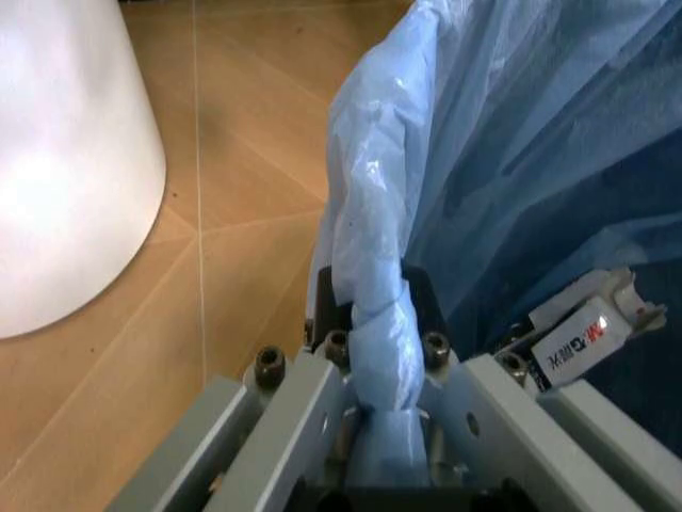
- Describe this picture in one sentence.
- A gripper's grey jaws hold a twisted piece of light-blue plastic above a wood-look surface, with a rounded white object on the left and a small printed box on the right.
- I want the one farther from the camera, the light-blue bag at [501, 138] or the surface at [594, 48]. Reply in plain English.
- I'd go with the light-blue bag at [501, 138].
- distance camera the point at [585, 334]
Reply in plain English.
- Its depth is about 184mm.
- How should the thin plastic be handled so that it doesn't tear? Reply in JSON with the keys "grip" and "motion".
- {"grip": "hold a gathered part firmly but without sharp pinching", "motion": "lift slowly and avoid snagging it on edges"}
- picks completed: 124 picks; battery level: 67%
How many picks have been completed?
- 124 picks
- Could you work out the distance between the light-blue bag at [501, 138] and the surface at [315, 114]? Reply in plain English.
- About 471mm, straight-line.
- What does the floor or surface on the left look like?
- It is a brown, wood-look surface with a pattern of angled planks.
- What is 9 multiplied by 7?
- Nine multiplied by seven is 63.
